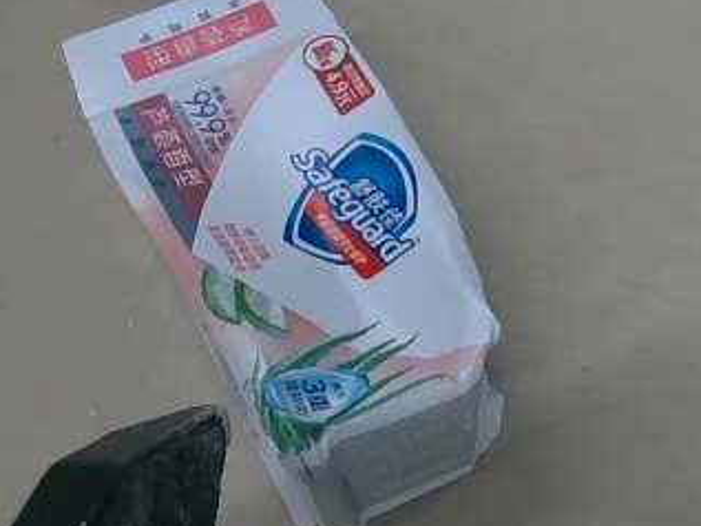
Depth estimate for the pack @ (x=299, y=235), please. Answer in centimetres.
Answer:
about 16.8 centimetres
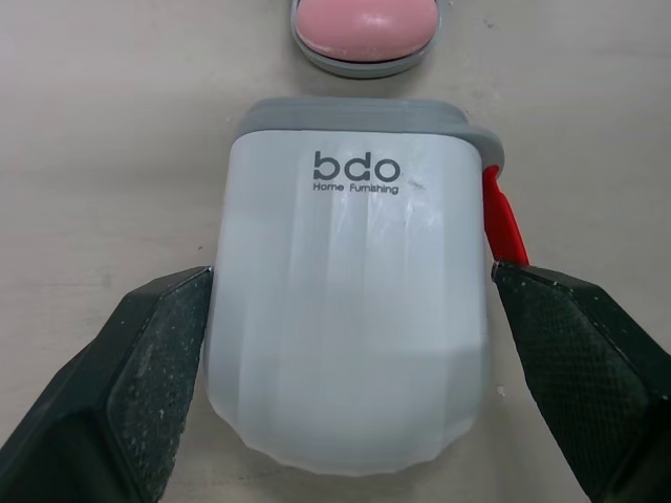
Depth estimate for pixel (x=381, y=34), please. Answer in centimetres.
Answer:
about 13.1 centimetres
